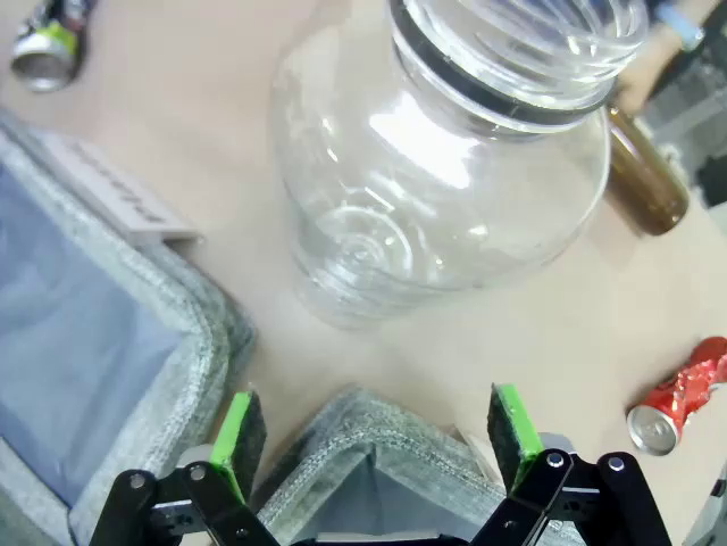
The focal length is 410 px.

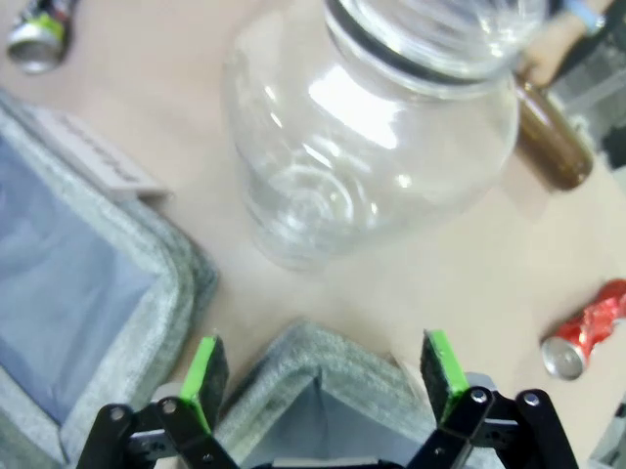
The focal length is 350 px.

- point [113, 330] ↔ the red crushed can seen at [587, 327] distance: 39.1 centimeters
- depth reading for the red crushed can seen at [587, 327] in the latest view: 24.9 centimeters
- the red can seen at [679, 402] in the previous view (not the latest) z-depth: 24.6 centimeters
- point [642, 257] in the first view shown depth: 29.5 centimeters
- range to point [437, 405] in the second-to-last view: 25.4 centimeters
